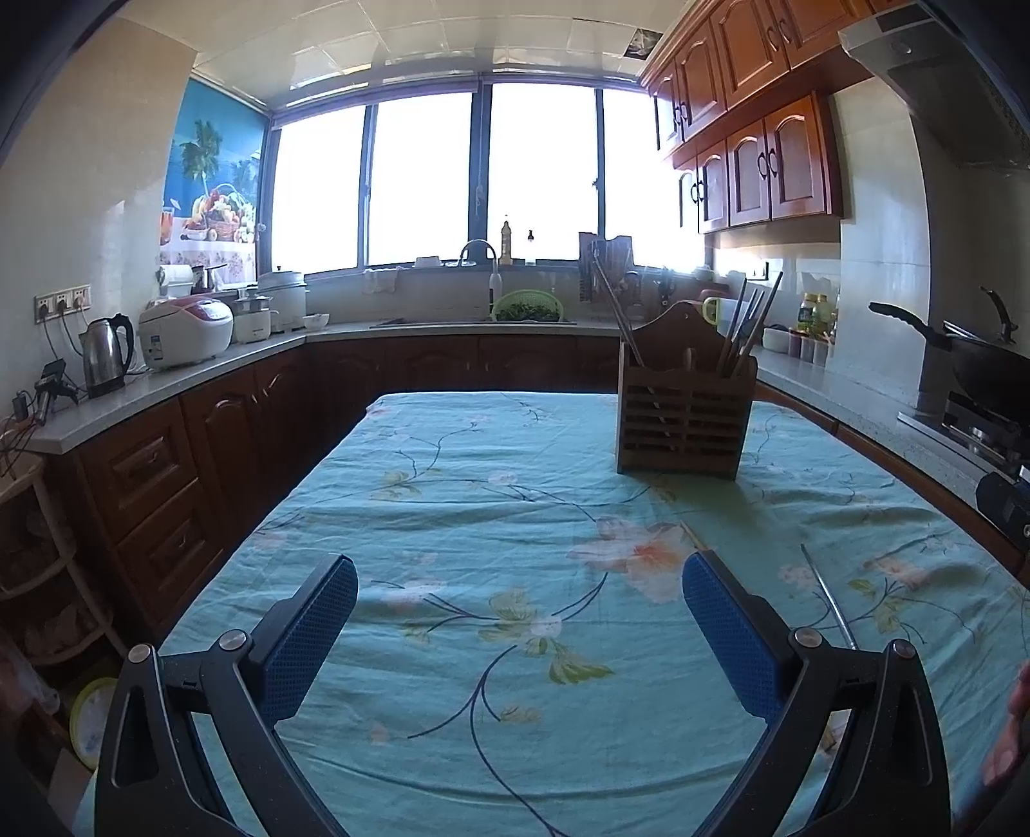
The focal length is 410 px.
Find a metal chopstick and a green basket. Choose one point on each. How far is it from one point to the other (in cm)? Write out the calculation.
Metal chopstick: at (830, 597), depth ≈ 22.2 cm
Green basket: at (528, 306), depth ≈ 172.9 cm
Offset across the image ≈ 73.7 cm
Depth offset = 172.9 − 22.2 = 150.7 cm
Distance = √(offset across the image² + depth offset²) = √(73.7² + 150.7²) = 167.8 cm
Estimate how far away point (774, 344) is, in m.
1.171
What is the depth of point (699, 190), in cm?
162.9
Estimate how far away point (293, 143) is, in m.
1.622
